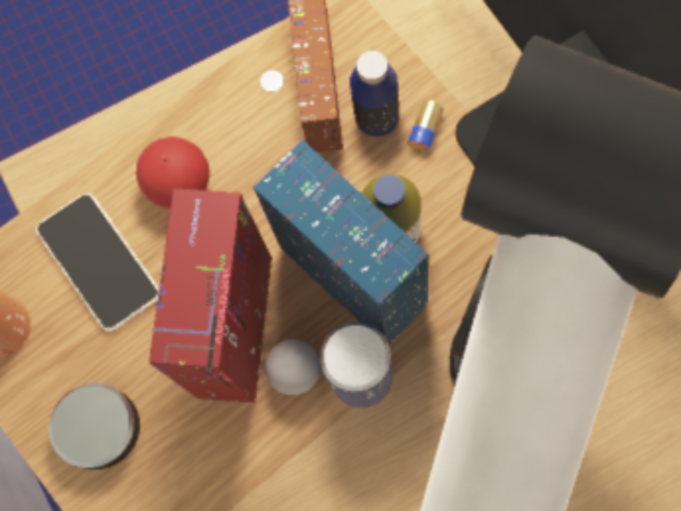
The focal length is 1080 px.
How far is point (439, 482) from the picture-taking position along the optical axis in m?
0.553

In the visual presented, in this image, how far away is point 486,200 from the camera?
1.612 feet

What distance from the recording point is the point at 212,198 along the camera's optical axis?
973 millimetres

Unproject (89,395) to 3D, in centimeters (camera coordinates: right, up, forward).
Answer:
(-25.1, -14.1, 111.4)

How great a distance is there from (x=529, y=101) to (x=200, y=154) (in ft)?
2.368

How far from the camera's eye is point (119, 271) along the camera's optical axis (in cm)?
117.6

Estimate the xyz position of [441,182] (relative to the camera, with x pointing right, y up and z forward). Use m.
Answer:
(0.111, 0.080, 1.186)

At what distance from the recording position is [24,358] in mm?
1166

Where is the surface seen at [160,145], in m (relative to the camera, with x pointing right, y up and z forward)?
(-0.186, 0.115, 1.149)

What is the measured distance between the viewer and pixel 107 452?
1096 mm

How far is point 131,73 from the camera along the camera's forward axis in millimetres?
2209

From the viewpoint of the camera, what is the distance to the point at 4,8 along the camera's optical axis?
7.439ft

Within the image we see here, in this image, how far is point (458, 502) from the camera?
0.539 metres
